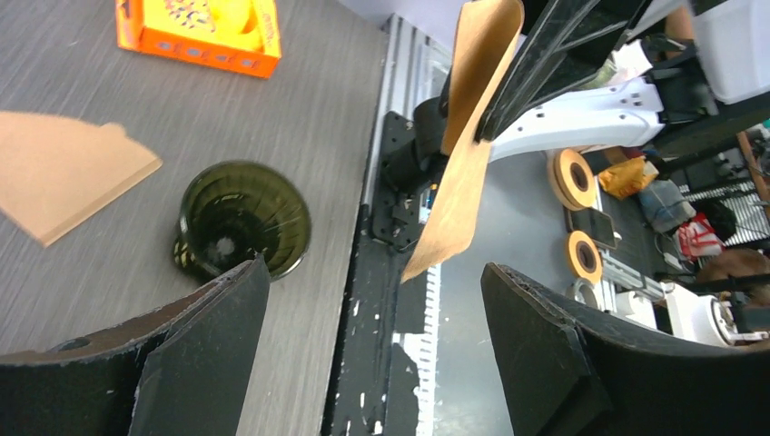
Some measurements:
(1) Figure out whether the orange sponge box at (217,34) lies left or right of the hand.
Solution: left
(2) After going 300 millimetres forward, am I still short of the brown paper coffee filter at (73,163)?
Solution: No.
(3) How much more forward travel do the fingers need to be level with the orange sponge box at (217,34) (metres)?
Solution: 0.32
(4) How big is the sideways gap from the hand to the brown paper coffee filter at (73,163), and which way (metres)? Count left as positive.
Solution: 0.26
